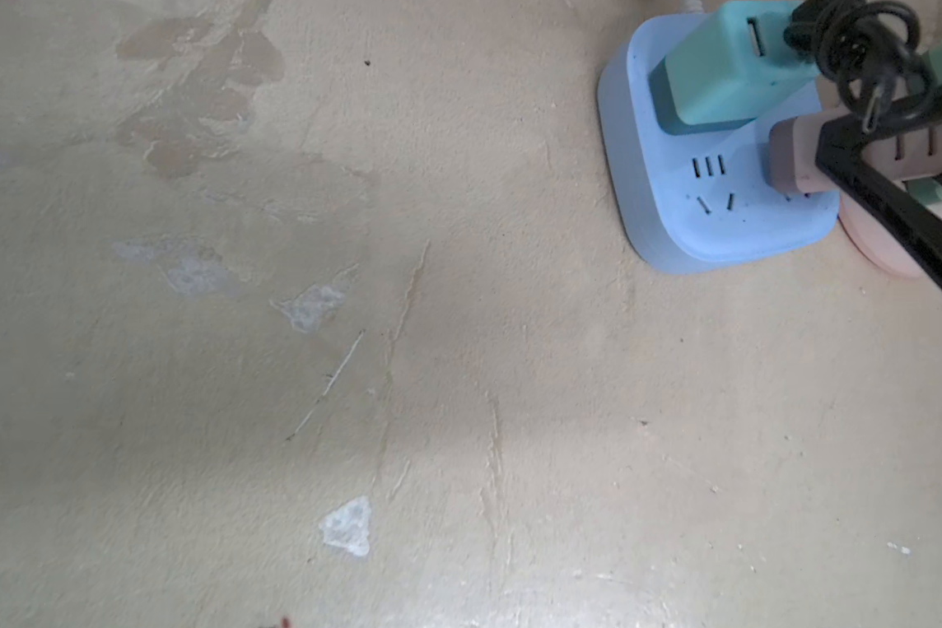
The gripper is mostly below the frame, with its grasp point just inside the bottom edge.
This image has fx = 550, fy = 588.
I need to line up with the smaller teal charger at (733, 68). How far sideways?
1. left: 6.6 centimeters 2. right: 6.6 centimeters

2

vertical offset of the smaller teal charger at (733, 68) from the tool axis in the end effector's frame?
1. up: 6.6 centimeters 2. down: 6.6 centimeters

1

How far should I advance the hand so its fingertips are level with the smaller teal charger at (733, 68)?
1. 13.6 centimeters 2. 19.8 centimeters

1

